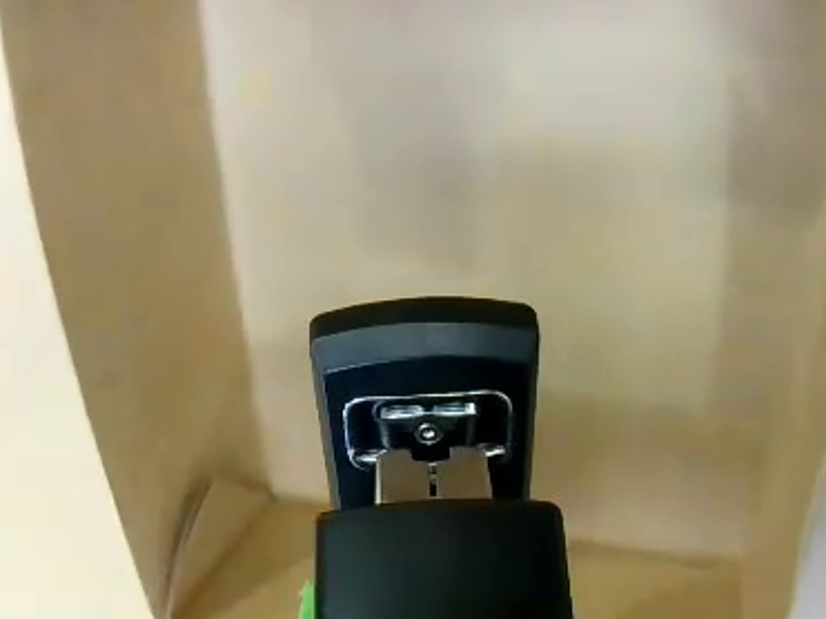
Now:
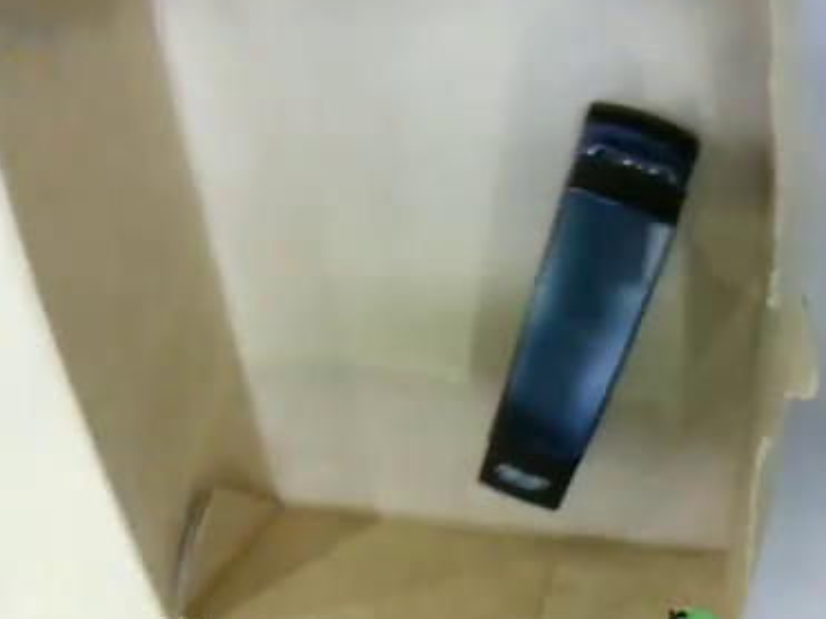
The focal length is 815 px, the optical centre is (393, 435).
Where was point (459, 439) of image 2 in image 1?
hidden
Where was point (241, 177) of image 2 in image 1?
[265, 149]
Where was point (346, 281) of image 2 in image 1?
[368, 266]
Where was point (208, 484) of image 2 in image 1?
[206, 473]
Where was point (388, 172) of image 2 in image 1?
[426, 155]
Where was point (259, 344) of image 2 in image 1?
[267, 327]
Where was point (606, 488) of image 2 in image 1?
[621, 496]
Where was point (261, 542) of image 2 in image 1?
[255, 536]
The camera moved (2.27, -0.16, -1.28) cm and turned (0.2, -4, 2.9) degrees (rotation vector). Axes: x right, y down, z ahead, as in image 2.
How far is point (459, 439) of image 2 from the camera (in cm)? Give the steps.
Same point in image 1: hidden, so can't triangulate
Depth ~ 28.6 cm
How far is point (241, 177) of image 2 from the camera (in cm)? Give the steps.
Same point in image 1: (265, 149)
Lens distortion: too large to triangulate
Depth ~ 25.6 cm
